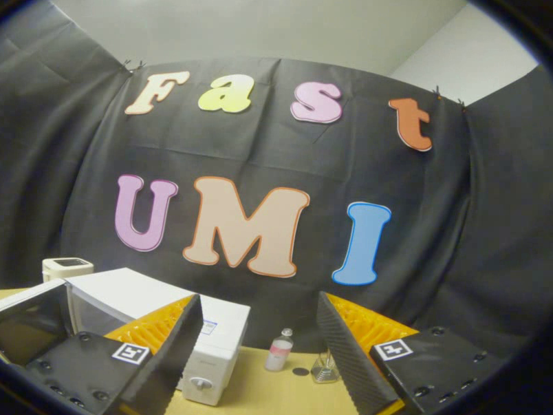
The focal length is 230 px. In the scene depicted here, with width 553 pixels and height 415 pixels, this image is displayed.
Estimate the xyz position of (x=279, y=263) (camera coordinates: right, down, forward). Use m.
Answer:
(0.012, 0.199, 0.668)

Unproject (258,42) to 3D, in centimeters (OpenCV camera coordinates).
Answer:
(-10.8, -157.3, 136.7)

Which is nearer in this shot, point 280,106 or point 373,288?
point 373,288

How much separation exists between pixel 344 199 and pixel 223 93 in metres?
0.658

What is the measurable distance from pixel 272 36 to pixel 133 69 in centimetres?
117.5

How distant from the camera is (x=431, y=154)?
699mm

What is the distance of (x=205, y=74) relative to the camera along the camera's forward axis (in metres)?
0.788

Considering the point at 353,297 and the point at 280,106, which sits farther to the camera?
the point at 280,106

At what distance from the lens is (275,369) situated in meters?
0.512

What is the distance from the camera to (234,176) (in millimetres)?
708

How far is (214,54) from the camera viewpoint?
1433 millimetres

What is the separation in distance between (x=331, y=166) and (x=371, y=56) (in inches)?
69.13

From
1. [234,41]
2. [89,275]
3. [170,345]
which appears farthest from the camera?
[234,41]

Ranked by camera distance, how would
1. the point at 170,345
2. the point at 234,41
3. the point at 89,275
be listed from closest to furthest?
the point at 170,345
the point at 89,275
the point at 234,41

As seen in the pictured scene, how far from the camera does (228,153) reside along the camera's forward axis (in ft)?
2.361

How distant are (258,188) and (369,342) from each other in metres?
0.646

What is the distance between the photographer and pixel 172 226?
0.685m

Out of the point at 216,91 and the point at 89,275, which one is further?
the point at 216,91

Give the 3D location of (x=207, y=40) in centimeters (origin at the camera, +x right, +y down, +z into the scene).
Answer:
(-52.7, -155.0, 125.3)

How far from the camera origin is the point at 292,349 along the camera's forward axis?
63.6 centimetres

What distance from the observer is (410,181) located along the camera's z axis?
69.6 cm

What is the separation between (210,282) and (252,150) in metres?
0.519

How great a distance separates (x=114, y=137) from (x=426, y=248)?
4.436 feet
